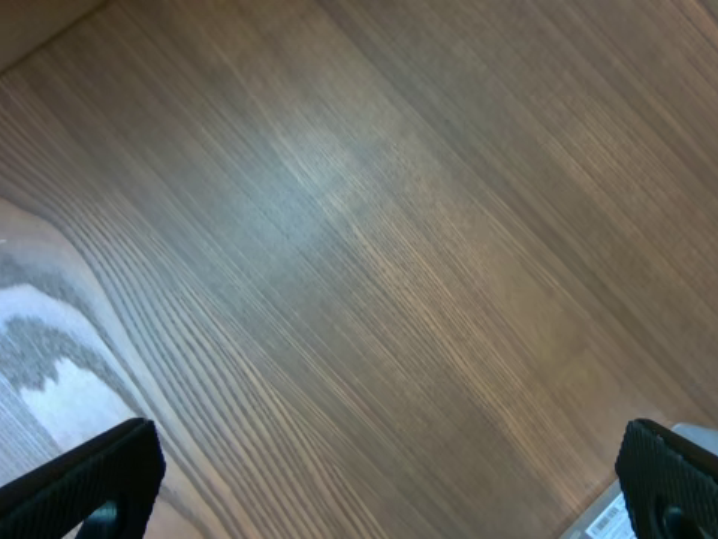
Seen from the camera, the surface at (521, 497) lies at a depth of 378 mm.
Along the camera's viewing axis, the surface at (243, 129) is 404 mm out.
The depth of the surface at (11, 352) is 389 mm.
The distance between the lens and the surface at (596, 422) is 383 mm.
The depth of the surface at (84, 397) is 386 mm.
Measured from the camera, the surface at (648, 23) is 413 mm away.
